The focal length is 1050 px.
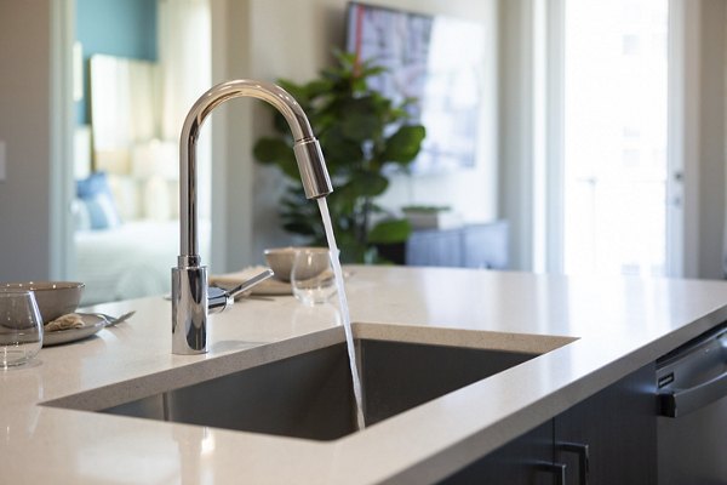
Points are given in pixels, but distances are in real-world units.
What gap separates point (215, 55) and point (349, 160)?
832mm

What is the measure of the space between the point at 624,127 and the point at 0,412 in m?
6.06

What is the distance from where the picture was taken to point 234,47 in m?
4.93

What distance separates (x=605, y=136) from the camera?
6.86m

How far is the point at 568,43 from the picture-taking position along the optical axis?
7.08m

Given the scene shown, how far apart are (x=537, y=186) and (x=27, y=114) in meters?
4.01

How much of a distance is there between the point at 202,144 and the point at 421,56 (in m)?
2.18

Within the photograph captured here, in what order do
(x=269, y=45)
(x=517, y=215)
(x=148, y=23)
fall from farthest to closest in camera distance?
(x=148, y=23) → (x=517, y=215) → (x=269, y=45)

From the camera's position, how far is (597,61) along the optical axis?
22.6ft

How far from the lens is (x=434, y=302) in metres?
2.04

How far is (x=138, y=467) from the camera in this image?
0.90m

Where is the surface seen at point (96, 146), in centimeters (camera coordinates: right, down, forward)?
(-202, -73, 792)

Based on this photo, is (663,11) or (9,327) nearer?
(9,327)

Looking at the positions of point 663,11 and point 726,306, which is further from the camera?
point 663,11

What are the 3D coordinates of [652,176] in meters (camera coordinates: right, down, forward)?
(1.82, -0.42, 6.63)

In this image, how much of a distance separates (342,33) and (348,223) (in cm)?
112

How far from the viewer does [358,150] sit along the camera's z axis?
4781mm

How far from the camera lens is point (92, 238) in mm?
6359

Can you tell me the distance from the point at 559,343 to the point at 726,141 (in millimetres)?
5081

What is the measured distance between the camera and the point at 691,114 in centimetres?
638

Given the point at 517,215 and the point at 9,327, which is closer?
the point at 9,327

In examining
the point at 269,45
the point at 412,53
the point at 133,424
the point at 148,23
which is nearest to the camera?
the point at 133,424

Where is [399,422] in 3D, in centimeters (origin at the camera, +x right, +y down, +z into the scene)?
(3, 17, 102)
